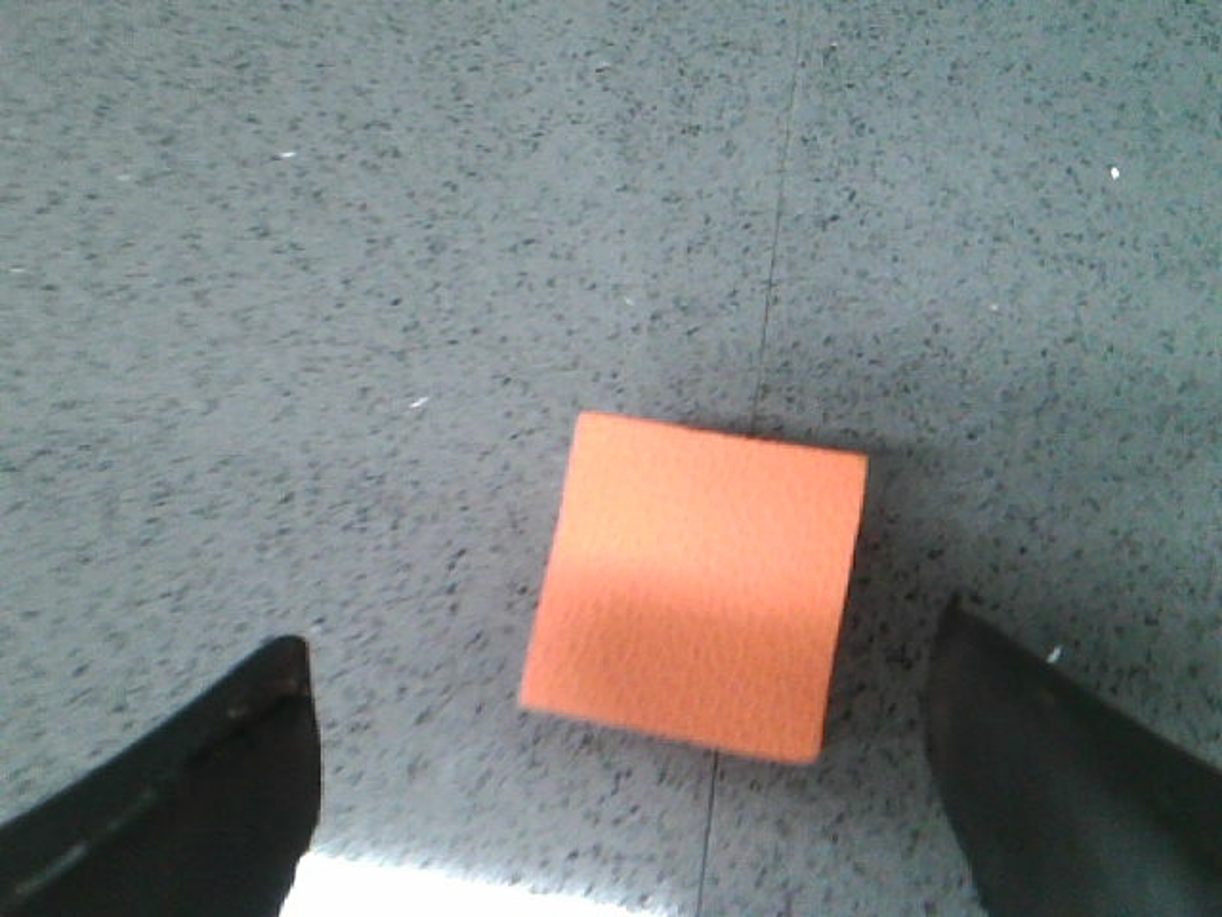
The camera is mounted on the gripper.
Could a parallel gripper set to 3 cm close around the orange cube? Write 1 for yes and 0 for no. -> 0
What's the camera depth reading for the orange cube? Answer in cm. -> 18.8 cm
